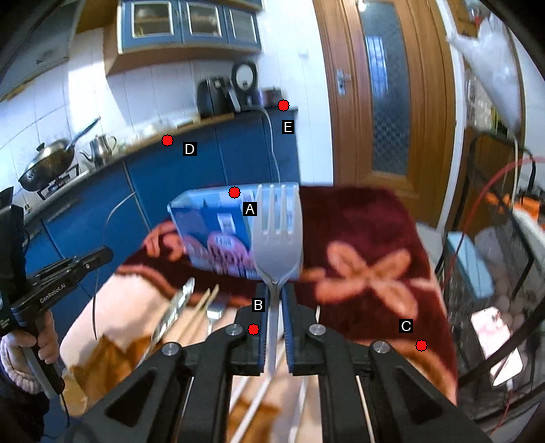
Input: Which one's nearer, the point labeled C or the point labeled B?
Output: The point labeled B
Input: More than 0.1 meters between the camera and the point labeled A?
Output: Yep
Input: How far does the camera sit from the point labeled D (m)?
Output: About 0.700 meters
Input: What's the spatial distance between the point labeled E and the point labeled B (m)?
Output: About 1.641 meters
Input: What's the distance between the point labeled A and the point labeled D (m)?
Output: About 0.629 meters
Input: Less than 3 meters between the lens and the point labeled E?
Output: Yep
